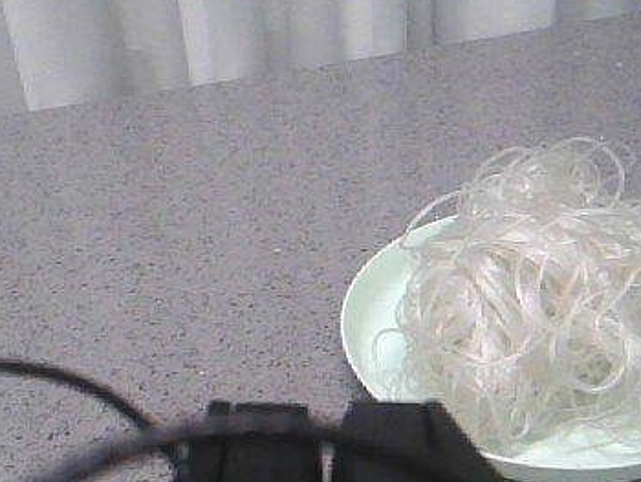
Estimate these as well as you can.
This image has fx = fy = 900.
Q: For my depth test, please say which of the spot at (577, 266) and the spot at (169, 451) is the farther object.
A: the spot at (577, 266)
Q: For my depth test, please say which of the spot at (369, 470) and the spot at (599, 426) is the farther object.
A: the spot at (599, 426)
Q: For my depth test, please say which of the spot at (524, 200) and the spot at (341, 442) is the farther object.
A: the spot at (524, 200)
